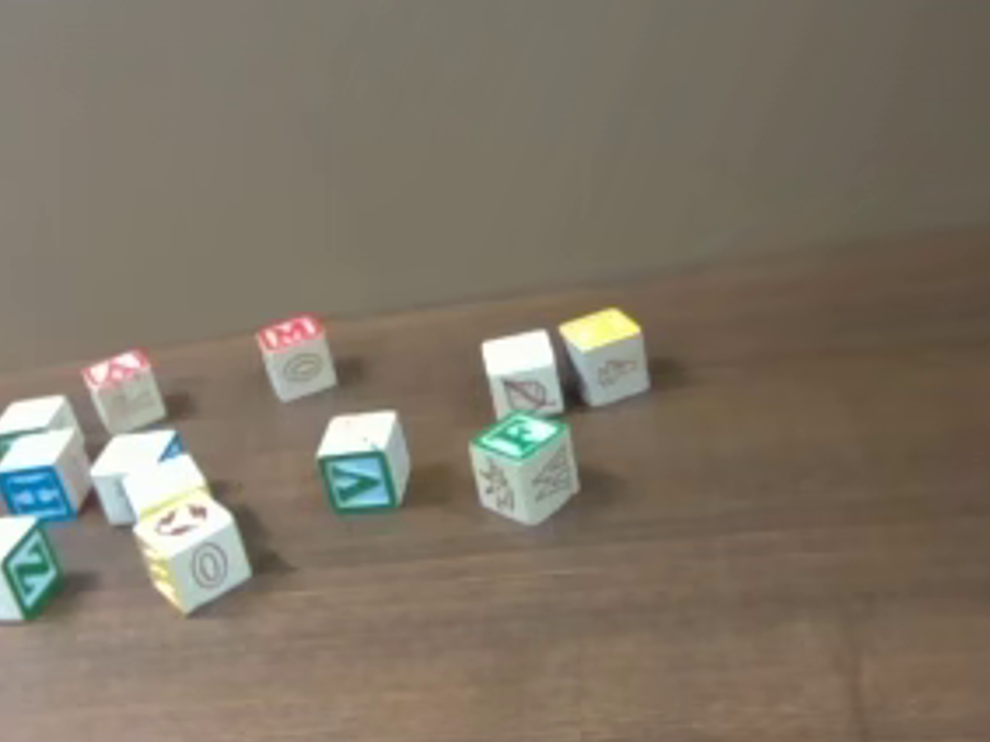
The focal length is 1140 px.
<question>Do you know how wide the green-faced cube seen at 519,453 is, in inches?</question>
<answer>roughly 1.5 inches</answer>
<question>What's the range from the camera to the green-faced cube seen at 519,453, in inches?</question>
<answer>roughly 17.1 inches</answer>
